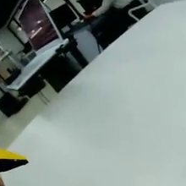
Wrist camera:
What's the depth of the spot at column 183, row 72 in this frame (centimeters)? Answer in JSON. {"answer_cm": 31.5}
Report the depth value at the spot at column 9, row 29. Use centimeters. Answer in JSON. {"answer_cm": 492.6}
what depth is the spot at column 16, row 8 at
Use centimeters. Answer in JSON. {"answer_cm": 454.8}
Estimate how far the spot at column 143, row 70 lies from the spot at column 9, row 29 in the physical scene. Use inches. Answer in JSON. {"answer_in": 220.4}
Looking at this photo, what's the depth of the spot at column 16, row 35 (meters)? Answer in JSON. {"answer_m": 5.059}
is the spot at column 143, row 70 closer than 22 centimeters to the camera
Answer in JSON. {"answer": false}
